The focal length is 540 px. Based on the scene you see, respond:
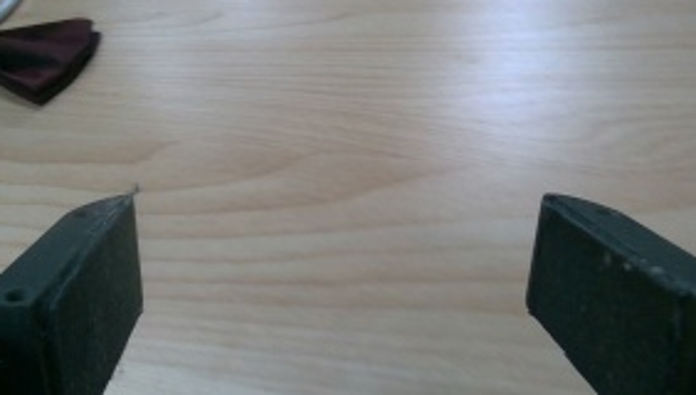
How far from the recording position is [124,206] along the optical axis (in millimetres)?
89

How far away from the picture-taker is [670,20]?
0.743ft

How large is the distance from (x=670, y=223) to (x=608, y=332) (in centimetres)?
9.6

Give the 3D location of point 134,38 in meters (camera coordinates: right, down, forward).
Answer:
(-0.105, -0.078, 0.254)

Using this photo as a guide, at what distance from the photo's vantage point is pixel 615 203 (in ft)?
0.546

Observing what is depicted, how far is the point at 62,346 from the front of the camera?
6.4 centimetres

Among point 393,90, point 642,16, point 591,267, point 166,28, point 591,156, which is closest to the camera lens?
point 591,267

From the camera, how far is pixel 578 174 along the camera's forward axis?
0.175 meters

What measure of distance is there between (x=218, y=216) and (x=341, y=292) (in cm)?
5.0

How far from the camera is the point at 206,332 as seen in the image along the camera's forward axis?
0.143m

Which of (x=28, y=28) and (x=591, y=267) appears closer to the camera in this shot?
(x=591, y=267)

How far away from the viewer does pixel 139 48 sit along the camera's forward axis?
247 millimetres

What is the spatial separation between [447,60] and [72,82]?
0.165 meters

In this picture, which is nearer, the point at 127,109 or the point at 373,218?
the point at 373,218

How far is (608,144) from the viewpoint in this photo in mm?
183

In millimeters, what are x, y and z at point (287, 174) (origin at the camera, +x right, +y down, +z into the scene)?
(-21, -8, 183)

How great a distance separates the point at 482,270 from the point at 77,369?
11.2 cm

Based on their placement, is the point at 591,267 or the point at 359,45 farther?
the point at 359,45

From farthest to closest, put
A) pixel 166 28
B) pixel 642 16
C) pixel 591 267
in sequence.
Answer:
pixel 166 28
pixel 642 16
pixel 591 267

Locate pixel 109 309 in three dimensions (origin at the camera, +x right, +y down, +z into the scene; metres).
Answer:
(-0.037, 0.018, 0.080)

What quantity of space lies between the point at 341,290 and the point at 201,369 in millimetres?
43

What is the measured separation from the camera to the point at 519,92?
204mm
